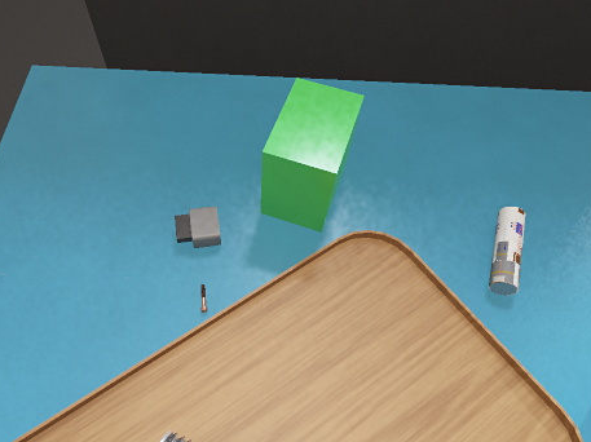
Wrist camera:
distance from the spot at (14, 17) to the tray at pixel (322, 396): 215.0 centimeters.
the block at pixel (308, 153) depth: 30.1 centimeters.
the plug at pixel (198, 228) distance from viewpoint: 33.0 centimeters.
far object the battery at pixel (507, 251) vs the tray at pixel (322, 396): The battery.
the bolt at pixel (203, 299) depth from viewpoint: 31.4 centimeters.
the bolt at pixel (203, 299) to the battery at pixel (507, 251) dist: 21.3 centimeters.
